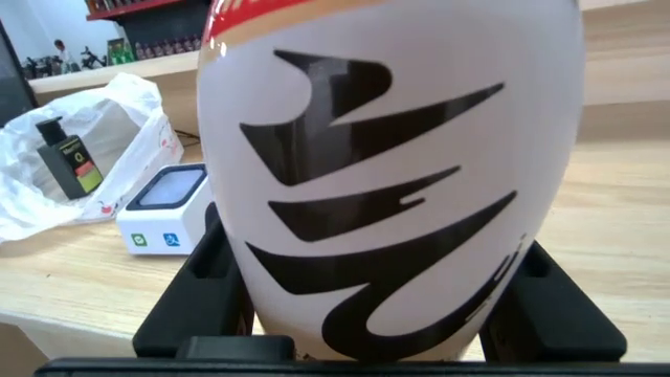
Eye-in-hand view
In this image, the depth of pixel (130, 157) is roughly 51.2 centimetres.
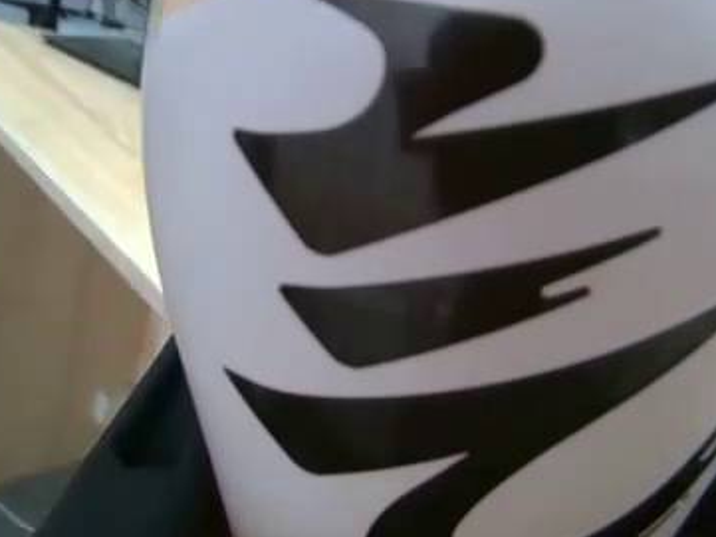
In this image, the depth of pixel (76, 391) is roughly 140.2 centimetres.
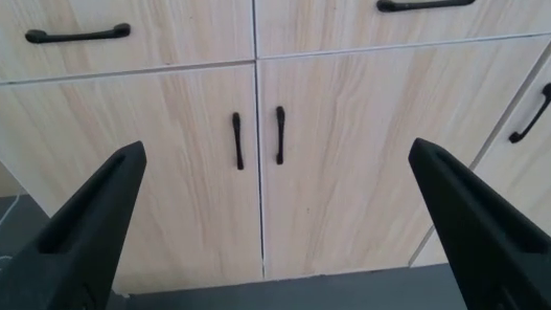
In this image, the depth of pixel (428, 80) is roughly 59.5 centimetres.
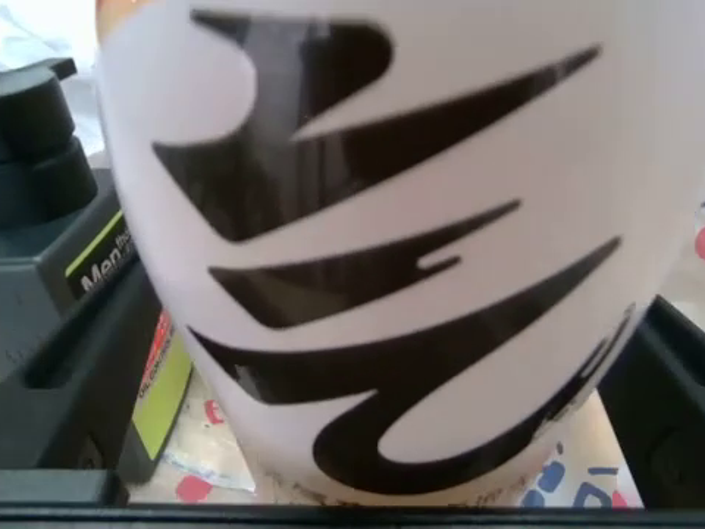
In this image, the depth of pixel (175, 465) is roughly 17.5 centimetres.
